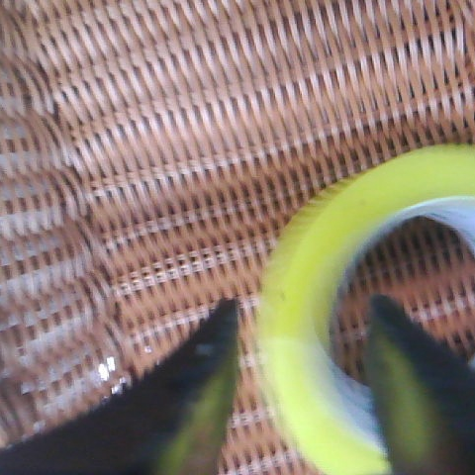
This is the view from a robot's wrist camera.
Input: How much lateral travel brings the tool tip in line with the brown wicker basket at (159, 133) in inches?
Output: 2.2 left
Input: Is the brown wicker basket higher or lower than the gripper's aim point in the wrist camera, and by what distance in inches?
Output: 1.4 up
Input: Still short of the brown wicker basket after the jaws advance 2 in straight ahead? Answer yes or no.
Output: yes
